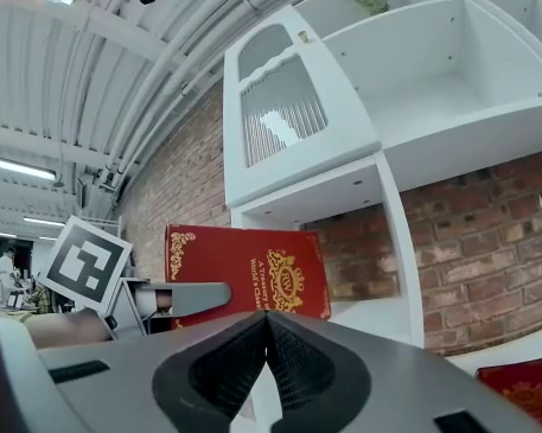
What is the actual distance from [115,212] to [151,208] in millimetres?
2358

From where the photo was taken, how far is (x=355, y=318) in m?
0.297

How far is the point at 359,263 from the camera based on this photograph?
1.579 feet

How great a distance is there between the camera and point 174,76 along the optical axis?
41.62 inches

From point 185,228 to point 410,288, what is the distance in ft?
0.932

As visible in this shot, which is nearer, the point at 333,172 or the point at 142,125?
the point at 333,172

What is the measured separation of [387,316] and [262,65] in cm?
62.9

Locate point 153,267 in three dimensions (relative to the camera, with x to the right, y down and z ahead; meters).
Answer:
(-1.004, 0.433, 1.327)

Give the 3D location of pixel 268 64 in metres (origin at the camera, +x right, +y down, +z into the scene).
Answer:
(-0.004, -0.380, 0.373)

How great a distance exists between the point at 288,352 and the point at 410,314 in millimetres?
189

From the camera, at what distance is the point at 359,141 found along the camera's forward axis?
22.6 cm

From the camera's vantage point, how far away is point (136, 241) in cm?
169.2

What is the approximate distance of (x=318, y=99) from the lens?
28.3 cm

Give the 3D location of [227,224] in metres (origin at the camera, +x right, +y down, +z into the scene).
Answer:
(-0.212, 0.040, 0.845)

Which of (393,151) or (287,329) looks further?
(393,151)

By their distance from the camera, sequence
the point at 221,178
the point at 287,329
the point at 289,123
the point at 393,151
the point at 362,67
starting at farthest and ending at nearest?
the point at 221,178, the point at 362,67, the point at 289,123, the point at 393,151, the point at 287,329

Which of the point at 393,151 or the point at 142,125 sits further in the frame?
the point at 142,125

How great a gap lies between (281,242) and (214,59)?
1.470 meters

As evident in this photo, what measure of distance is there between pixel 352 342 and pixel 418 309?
0.181 meters

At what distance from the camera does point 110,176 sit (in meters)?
1.996

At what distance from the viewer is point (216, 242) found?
222 millimetres

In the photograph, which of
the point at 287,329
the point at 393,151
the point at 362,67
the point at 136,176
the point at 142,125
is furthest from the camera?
the point at 136,176

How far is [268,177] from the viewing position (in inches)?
12.29
